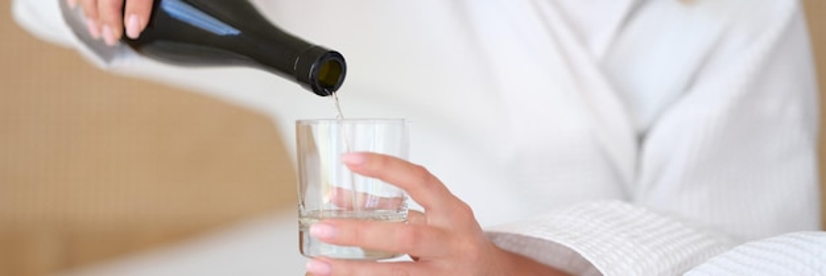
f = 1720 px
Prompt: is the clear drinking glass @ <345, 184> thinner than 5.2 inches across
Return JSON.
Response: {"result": true}

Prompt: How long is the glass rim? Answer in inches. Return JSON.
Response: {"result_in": 3.1}

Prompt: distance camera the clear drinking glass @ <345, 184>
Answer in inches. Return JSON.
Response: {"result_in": 47.1}

